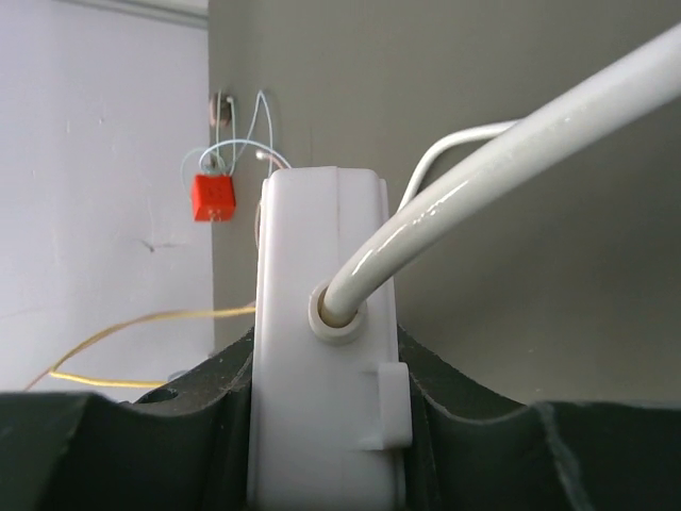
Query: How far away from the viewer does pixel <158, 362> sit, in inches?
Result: Along the camera's viewing axis, pixel <158, 362> is 37 inches out.
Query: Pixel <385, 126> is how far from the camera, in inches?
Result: Along the camera's viewing axis, pixel <385, 126> is 12 inches out.
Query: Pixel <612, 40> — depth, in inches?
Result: The z-distance from the camera to pixel <612, 40> is 7 inches.
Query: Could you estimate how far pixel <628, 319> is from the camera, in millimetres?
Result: The camera sees pixel <628, 319> at a depth of 166 millimetres.
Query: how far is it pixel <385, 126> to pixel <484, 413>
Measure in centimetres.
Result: The distance separating pixel <385, 126> and pixel <484, 413> is roughly 27 centimetres.
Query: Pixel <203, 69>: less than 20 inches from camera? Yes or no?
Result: no
